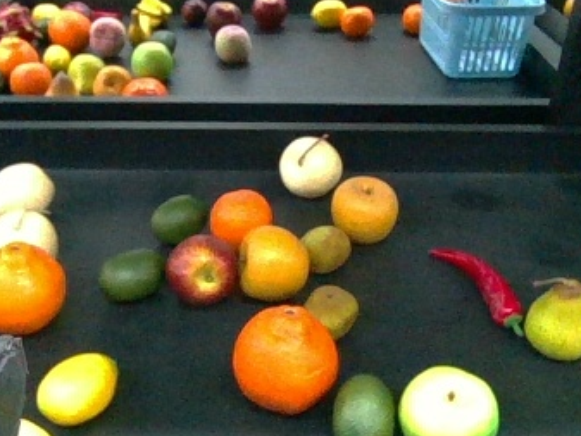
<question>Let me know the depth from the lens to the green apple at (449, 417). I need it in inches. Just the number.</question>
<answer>23</answer>
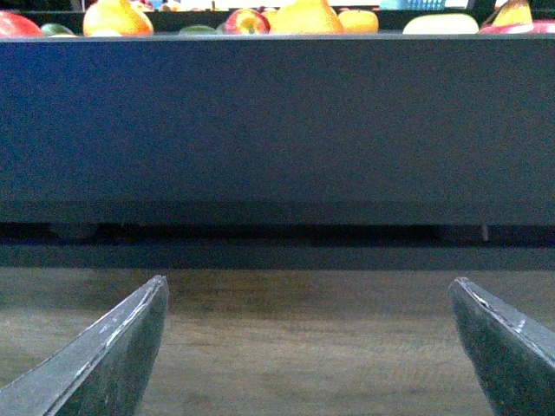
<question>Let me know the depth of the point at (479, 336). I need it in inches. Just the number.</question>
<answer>3</answer>
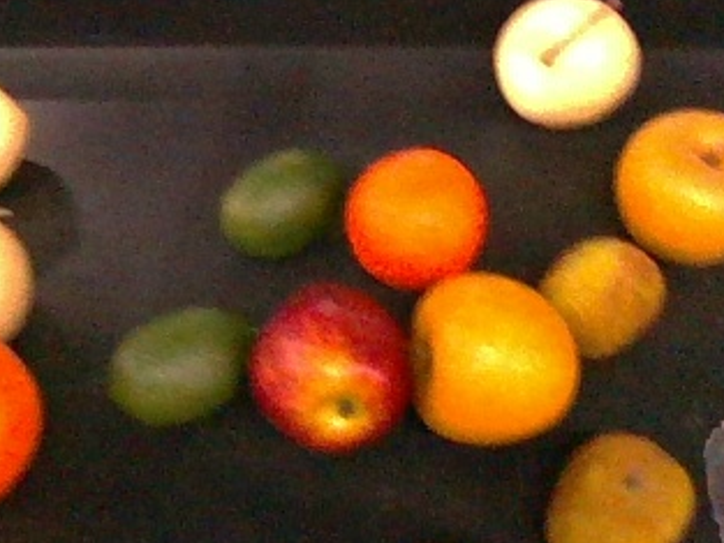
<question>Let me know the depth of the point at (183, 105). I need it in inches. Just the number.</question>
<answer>26</answer>
